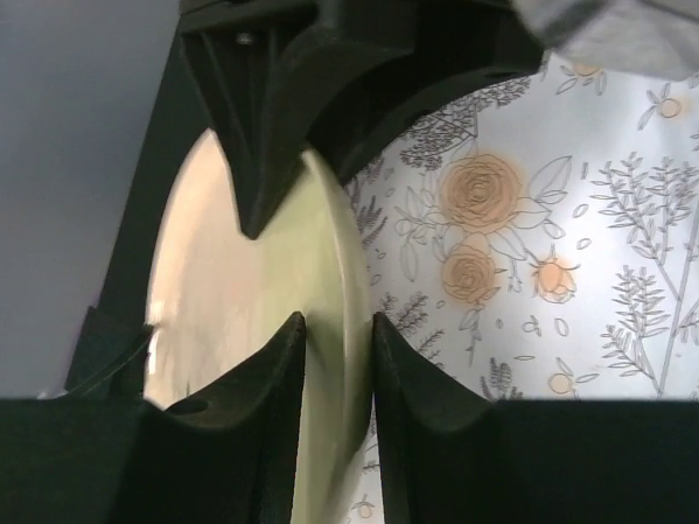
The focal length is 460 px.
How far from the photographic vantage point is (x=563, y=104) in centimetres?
22.0

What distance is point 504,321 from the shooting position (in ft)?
0.723

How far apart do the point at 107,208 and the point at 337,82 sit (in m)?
0.273

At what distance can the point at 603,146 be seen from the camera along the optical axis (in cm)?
21.1

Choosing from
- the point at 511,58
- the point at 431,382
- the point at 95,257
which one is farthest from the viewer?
the point at 95,257

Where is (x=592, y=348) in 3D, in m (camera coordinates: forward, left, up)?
(0.205, -0.109, -0.039)

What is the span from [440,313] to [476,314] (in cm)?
1.8

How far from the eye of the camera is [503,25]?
0.354ft

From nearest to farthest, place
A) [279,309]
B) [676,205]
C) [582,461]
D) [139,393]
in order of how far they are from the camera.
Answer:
1. [582,461]
2. [279,309]
3. [676,205]
4. [139,393]

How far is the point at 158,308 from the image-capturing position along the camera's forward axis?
27.6 centimetres

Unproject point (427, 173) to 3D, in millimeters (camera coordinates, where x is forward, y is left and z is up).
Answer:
(241, -41, 46)

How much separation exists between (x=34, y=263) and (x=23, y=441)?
39.1cm

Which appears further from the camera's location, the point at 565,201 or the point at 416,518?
the point at 565,201

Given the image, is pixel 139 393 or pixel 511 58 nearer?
pixel 511 58

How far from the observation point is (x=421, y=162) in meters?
0.243

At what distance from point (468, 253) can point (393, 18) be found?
15.3cm

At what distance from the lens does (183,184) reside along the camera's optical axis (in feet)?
0.834

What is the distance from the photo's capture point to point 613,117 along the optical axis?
0.211m

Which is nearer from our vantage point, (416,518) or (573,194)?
(416,518)

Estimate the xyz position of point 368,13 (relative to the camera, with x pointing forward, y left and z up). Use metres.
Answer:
(0.089, -0.004, 0.049)

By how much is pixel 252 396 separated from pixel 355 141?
9.9cm

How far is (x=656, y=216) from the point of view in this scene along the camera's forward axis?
0.201 m

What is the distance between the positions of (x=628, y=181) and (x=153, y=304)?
0.867 ft
